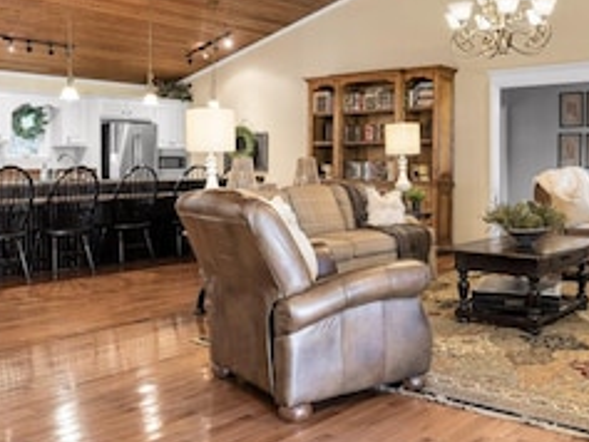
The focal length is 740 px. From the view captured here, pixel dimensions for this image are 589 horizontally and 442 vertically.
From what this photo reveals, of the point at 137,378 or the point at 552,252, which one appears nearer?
the point at 137,378

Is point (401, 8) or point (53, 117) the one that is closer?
point (401, 8)

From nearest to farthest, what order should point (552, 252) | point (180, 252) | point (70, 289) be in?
1. point (552, 252)
2. point (70, 289)
3. point (180, 252)

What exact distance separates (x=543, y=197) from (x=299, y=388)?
449cm

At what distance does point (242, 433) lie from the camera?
3.09 meters

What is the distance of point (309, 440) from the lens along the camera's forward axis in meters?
3.00

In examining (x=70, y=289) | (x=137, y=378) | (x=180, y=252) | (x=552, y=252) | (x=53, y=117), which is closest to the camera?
(x=137, y=378)

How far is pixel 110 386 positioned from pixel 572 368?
2328 mm

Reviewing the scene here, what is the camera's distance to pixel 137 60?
10.0 m

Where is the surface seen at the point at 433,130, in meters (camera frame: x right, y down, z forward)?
(1.63, -1.06, 8.34)

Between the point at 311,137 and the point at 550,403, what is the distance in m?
6.61

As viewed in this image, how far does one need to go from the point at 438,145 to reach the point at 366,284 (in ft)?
17.3

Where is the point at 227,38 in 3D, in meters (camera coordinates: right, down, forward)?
(-0.86, -2.45, 9.76)

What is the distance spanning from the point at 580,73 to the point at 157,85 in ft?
20.1

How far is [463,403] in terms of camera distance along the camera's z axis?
3329 millimetres

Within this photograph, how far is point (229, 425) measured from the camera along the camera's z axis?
3.18 meters

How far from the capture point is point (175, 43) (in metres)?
9.59

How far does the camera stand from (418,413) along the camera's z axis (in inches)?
128

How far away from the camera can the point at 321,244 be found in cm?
561

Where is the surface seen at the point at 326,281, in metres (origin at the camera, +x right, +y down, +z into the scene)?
(0.16, 0.27, 3.35)

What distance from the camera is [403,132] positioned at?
7.42 meters

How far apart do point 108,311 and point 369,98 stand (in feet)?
15.1

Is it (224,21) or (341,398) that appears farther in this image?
(224,21)
